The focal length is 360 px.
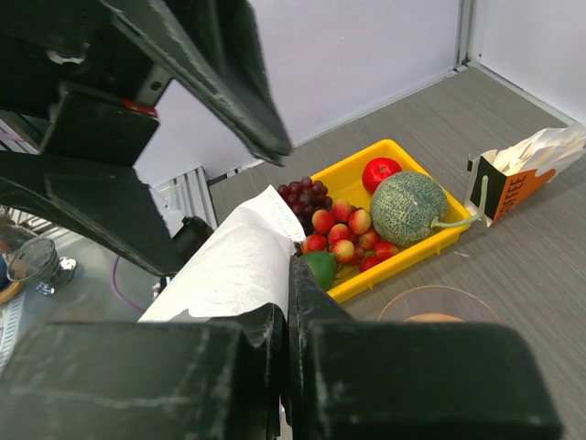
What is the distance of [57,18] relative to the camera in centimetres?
13.9

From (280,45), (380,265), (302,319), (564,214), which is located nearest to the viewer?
(302,319)

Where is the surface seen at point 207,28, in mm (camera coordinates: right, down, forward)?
(-35, -77, 143)

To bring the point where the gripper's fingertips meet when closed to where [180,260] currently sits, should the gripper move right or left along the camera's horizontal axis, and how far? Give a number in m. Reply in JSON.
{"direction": "left", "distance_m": 0.058}

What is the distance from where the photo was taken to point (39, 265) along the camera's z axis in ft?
2.462

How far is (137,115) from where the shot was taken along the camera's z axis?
19.2 cm

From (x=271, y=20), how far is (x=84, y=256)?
0.661 m

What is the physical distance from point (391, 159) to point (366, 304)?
26.7cm

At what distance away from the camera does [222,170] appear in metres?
0.920

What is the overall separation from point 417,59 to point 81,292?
94.8 centimetres

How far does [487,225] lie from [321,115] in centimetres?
49.2

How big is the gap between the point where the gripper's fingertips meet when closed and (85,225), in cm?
10.2

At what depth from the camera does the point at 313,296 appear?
0.097m

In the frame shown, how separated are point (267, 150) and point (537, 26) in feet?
2.646

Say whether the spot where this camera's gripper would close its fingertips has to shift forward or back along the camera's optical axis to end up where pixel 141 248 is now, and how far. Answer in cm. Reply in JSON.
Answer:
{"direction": "forward", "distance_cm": 3.1}

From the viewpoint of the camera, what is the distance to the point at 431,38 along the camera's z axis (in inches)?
33.81

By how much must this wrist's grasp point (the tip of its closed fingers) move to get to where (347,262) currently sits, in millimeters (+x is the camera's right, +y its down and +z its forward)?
(87, 50, 423)

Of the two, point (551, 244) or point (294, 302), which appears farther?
point (551, 244)

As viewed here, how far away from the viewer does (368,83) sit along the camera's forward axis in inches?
35.11

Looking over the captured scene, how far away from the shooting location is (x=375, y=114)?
2.781ft

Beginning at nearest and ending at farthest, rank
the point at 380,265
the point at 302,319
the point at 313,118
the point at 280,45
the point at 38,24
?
the point at 302,319, the point at 38,24, the point at 380,265, the point at 280,45, the point at 313,118

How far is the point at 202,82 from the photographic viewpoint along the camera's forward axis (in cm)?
12.8

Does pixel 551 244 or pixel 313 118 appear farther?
pixel 313 118

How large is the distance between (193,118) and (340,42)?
1.210 feet

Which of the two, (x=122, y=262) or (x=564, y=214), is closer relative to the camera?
(x=564, y=214)

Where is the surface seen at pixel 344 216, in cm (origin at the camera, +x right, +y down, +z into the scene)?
(8.4, -0.5, 59.9)

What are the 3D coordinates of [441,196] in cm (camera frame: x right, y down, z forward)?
(22.3, -3.5, 54.1)
